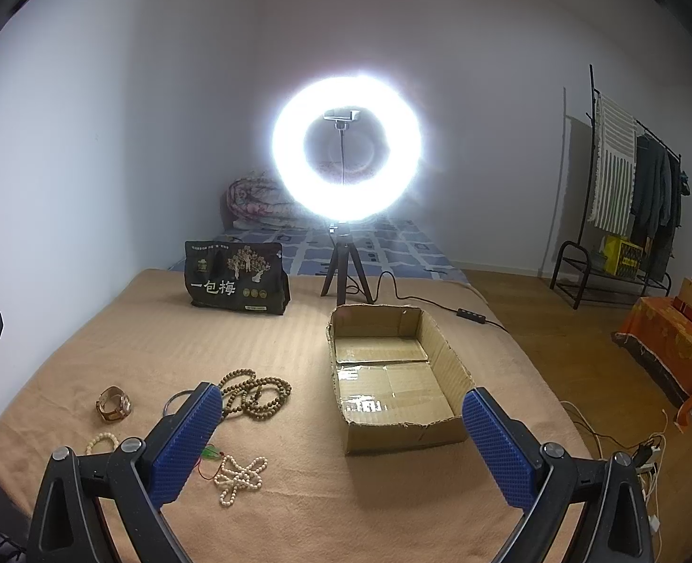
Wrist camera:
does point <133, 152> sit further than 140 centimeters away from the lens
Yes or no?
No.

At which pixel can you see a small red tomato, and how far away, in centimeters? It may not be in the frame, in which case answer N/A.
N/A

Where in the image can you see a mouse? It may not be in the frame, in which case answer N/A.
N/A

